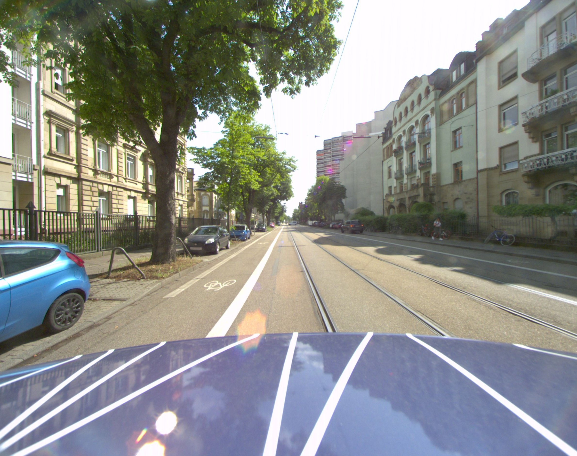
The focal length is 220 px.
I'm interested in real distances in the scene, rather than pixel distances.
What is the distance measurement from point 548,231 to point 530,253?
7.97 metres

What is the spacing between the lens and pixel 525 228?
15.6 meters

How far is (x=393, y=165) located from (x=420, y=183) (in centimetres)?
936

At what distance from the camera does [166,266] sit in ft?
24.8

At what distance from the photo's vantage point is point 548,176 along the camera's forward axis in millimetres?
13896

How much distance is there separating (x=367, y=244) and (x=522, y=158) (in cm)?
1353

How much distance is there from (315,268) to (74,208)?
57.1 feet

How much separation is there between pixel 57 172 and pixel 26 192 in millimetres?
1897

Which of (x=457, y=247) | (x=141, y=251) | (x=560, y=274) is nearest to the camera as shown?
(x=560, y=274)

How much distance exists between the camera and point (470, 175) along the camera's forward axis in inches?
799

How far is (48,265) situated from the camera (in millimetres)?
3527

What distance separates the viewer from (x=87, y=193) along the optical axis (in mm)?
16163

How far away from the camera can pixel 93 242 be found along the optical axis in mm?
10046

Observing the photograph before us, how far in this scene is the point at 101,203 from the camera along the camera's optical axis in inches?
705

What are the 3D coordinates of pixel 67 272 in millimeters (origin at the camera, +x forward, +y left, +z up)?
(3784, 3629, -725)

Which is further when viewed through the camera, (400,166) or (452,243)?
(400,166)

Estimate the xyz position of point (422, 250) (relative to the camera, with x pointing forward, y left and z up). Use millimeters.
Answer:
(11756, -7301, -1221)

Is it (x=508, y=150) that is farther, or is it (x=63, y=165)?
(x=508, y=150)

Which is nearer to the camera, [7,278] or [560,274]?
[7,278]

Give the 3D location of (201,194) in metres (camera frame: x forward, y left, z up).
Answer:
(42.50, 16.56, 6.30)

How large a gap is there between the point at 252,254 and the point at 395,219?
17.4m

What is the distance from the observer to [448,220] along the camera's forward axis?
755 inches

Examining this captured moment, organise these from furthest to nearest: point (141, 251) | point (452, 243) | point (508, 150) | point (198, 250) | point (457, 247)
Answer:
point (508, 150) > point (452, 243) > point (141, 251) > point (457, 247) > point (198, 250)
